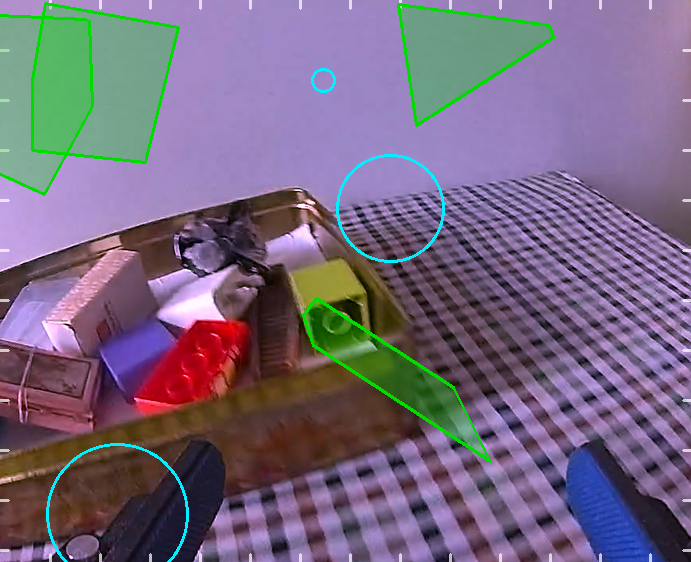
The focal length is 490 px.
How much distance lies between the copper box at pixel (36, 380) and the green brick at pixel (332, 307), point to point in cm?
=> 15cm
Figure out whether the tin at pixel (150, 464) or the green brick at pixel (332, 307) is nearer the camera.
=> The tin
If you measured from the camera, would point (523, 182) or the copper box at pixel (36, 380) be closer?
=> The copper box at pixel (36, 380)
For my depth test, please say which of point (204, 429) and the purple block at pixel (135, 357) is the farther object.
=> The purple block at pixel (135, 357)
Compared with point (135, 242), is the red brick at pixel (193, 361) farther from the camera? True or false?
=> False
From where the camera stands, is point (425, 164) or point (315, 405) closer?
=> Point (315, 405)
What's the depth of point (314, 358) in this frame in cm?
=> 24cm
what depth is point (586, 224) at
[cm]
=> 36cm
